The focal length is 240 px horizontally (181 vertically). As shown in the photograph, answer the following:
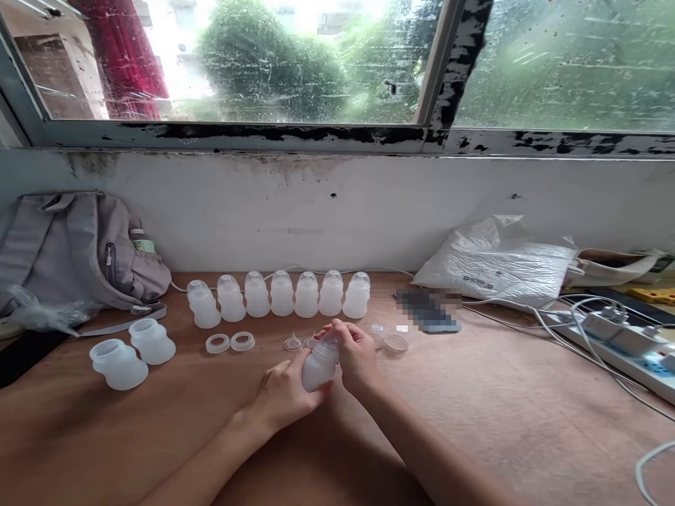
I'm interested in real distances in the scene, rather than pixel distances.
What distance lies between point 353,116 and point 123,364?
754 mm

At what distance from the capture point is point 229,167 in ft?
1.709

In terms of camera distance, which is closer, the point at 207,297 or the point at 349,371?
the point at 349,371

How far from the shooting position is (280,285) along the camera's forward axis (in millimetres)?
480

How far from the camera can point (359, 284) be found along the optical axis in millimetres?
497

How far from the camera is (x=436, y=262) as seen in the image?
67.6 cm

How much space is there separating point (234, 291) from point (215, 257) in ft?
0.900

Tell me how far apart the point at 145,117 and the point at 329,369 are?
259.9 centimetres

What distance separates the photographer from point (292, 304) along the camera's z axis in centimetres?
51.2

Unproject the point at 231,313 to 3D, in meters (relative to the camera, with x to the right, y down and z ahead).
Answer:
(-0.219, 0.168, 0.470)

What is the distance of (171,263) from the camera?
0.658 meters

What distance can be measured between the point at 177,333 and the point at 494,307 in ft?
2.353

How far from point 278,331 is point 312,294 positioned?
0.389 feet

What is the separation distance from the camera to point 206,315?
0.446 metres

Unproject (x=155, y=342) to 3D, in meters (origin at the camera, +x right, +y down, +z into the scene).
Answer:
(-0.295, 0.194, 0.348)

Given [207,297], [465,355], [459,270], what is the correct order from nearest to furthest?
1. [207,297]
2. [465,355]
3. [459,270]

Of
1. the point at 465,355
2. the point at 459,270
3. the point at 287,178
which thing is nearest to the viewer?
the point at 465,355

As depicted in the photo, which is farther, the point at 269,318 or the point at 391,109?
the point at 391,109

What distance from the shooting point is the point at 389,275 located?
2.420ft

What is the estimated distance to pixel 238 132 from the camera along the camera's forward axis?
0.513 m

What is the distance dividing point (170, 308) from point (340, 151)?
0.640 m

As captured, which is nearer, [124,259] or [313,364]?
[313,364]

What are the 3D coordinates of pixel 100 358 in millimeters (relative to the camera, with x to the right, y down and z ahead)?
(-331, 197, 287)
